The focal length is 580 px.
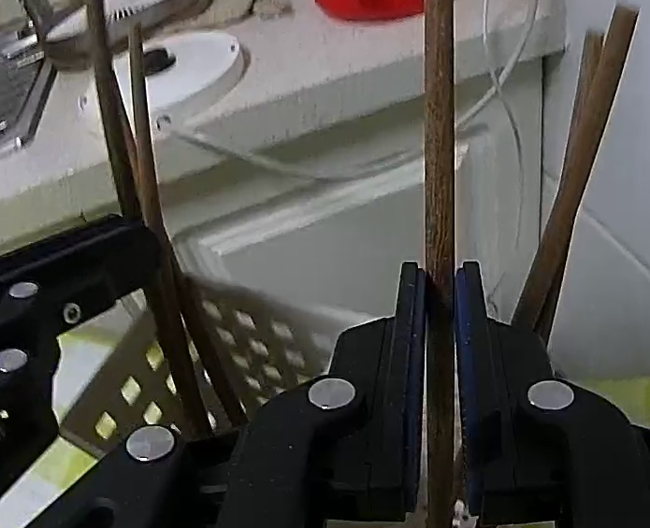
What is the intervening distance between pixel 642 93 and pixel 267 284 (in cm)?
38.6

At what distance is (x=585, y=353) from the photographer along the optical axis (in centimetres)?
67.5

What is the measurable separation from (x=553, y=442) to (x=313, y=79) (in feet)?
1.295

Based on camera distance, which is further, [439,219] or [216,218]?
[216,218]

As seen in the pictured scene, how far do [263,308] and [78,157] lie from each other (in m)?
0.285

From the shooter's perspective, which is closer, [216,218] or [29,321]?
[29,321]

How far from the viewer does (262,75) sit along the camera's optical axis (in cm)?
45.1

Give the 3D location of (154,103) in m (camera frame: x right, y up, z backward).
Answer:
(-0.134, 0.116, -0.418)

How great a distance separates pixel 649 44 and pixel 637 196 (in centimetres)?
14.6

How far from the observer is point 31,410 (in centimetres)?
9.2

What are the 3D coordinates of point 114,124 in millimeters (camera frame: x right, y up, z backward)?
(-72, 43, -180)

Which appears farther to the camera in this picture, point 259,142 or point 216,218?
point 216,218

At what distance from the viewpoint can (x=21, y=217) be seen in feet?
1.377

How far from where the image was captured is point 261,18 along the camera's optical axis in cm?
54.2

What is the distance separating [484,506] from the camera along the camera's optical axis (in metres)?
0.071

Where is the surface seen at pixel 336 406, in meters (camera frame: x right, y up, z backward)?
(0.001, -0.020, -0.081)

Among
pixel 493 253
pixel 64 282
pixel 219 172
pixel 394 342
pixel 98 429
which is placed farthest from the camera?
pixel 493 253

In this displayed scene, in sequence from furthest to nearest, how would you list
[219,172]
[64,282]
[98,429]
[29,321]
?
[219,172], [98,429], [64,282], [29,321]

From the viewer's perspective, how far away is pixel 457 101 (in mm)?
482

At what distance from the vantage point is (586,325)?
2.105 feet

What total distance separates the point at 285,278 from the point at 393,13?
27.4cm

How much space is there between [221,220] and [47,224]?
0.160m

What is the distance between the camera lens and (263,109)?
0.423 m
